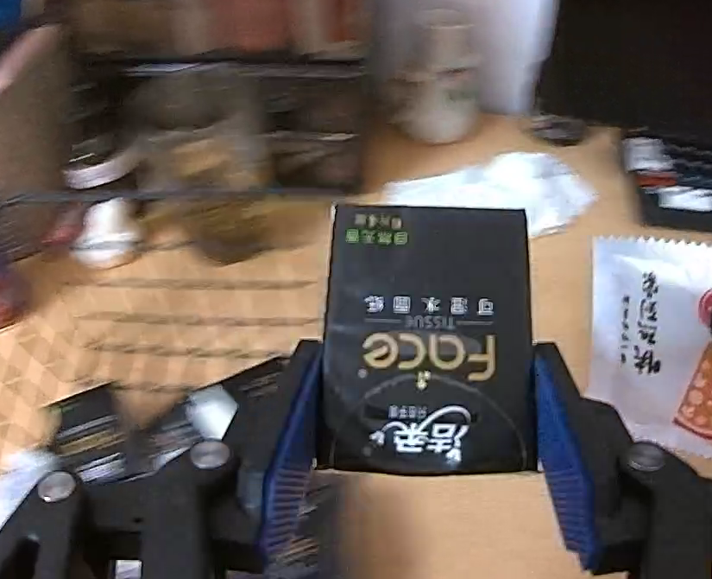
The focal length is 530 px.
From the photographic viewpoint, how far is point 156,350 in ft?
1.106

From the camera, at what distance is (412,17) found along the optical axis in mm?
430

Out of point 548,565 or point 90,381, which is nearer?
point 548,565

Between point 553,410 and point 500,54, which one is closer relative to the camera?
point 553,410

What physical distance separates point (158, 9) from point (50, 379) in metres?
0.266

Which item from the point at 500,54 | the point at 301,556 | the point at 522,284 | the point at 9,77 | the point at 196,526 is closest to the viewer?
the point at 196,526

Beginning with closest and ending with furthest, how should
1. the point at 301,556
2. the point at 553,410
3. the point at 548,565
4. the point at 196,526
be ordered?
the point at 196,526 → the point at 553,410 → the point at 301,556 → the point at 548,565

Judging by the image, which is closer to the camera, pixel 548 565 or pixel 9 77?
pixel 548 565

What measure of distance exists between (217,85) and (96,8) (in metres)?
0.128

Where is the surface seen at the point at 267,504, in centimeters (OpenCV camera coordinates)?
(-1.4, 3.4, 7.8)

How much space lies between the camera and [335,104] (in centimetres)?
36.1

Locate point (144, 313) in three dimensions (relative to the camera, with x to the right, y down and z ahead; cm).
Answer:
(-14.9, 2.0, 35.4)

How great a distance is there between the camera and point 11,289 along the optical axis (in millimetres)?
341

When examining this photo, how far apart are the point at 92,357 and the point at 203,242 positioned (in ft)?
0.375

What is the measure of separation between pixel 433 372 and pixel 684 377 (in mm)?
80

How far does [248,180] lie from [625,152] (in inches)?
12.59

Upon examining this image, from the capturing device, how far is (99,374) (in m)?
0.325

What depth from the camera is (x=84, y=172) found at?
361 mm

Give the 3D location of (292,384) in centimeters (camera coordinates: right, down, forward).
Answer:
(-1.3, 1.9, 10.5)

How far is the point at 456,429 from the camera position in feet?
0.350

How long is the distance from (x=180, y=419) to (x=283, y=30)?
0.819ft

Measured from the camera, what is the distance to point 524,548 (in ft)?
0.821

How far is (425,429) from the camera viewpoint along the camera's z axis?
0.352 feet
